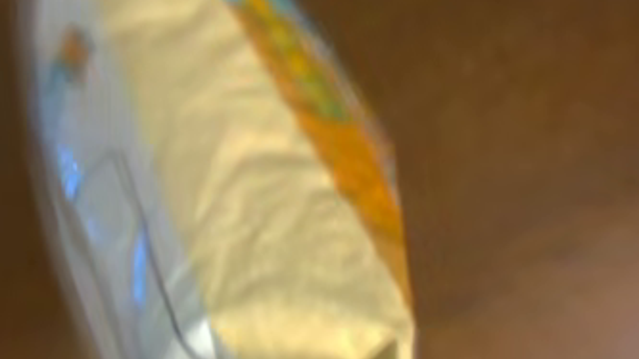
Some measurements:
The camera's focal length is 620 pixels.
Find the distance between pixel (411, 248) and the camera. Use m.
approx. 0.307 m

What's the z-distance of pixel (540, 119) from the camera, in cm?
approx. 31.0 cm

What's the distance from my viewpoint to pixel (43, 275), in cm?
approx. 31.9 cm

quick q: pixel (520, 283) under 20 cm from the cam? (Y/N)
N

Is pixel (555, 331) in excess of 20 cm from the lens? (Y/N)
Y

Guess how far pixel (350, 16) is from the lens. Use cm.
approx. 32.3 cm

